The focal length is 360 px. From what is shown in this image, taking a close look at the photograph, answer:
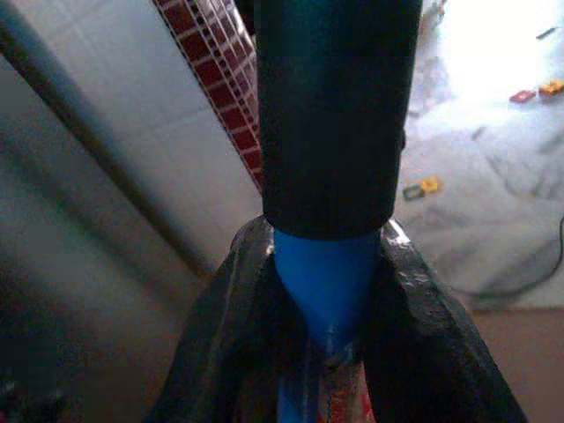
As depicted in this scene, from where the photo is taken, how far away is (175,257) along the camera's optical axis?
0.942 meters

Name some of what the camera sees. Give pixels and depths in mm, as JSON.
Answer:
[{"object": "blue shaft", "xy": [328, 281], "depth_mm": 63}]

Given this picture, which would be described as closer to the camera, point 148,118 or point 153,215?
point 148,118

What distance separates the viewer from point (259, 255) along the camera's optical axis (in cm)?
6.9

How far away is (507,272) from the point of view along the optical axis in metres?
0.961

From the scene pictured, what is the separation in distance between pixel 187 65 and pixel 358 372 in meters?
0.689

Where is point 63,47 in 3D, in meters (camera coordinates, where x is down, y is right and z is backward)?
(-0.329, -0.444, -0.735)

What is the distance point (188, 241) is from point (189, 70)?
1.624 feet

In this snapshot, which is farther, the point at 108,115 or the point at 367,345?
the point at 108,115

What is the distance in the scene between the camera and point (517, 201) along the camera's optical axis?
113.0cm

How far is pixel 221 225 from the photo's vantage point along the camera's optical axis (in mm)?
946

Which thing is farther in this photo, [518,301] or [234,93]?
[518,301]

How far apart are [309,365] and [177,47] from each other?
27.16 inches

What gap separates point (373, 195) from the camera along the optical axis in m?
0.058

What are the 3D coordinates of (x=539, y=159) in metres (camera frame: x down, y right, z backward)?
(-0.165, 0.880, -1.224)

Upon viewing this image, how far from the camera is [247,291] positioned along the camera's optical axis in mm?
62

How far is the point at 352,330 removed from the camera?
70 millimetres

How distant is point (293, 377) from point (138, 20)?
713 mm
